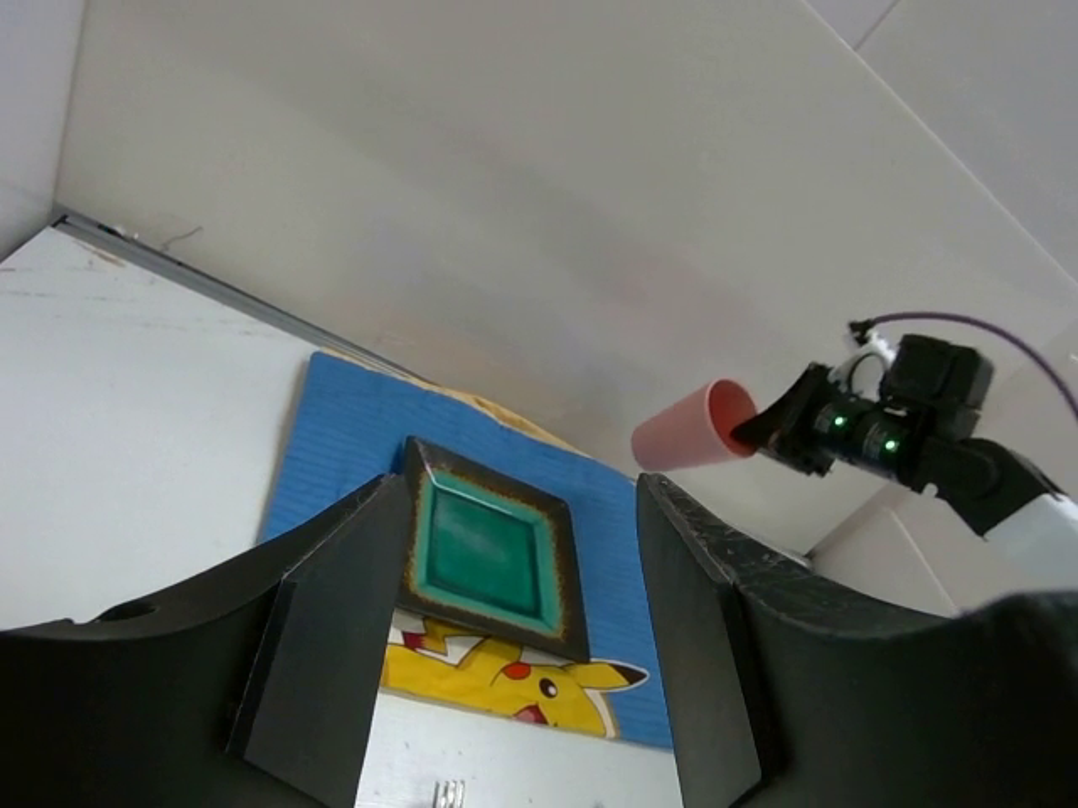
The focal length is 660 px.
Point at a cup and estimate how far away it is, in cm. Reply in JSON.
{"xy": [691, 430], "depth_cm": 67.1}
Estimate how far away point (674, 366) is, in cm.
85.2
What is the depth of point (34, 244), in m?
0.602
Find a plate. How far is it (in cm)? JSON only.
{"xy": [487, 547], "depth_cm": 65.0}
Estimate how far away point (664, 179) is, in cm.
69.8
